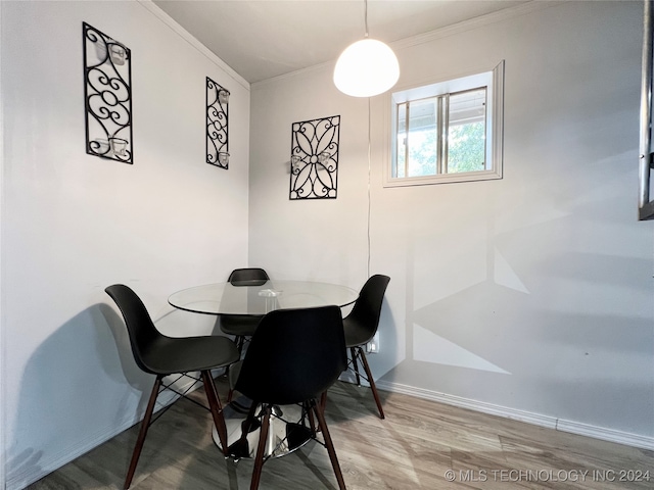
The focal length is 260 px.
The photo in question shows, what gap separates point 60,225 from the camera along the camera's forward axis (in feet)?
4.48

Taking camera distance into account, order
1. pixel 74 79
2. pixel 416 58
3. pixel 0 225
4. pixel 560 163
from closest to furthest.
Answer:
1. pixel 0 225
2. pixel 74 79
3. pixel 560 163
4. pixel 416 58

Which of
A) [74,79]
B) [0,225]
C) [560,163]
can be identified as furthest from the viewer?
[560,163]

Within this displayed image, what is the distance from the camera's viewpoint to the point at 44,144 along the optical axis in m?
1.31

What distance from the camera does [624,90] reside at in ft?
5.12

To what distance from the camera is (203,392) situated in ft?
6.90

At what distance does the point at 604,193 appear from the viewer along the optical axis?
161 cm

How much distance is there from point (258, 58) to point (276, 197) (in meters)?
1.21

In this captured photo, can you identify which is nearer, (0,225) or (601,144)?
(0,225)

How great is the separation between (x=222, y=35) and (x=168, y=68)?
511 mm

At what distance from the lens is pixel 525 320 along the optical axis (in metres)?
1.79

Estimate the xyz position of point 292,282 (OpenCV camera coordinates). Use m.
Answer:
(-0.29, 0.32, 2.24)

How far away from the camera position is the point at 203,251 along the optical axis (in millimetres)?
2225

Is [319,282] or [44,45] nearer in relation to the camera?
[44,45]

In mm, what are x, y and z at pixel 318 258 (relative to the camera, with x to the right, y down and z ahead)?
(-79, 126, 2416)

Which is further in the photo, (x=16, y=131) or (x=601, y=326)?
(x=601, y=326)

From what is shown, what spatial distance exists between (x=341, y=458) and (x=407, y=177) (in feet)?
6.40

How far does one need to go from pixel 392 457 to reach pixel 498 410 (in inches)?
36.0

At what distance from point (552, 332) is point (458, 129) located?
162cm

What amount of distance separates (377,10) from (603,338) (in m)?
2.55

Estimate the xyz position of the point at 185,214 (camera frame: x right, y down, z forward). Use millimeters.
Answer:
(-1100, -234, 2059)

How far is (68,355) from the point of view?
1401 millimetres

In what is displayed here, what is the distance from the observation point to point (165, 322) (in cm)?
190
